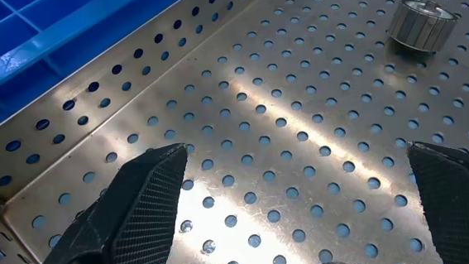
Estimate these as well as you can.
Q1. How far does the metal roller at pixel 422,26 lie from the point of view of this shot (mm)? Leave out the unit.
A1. 213

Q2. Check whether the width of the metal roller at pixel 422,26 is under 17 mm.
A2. Nope.

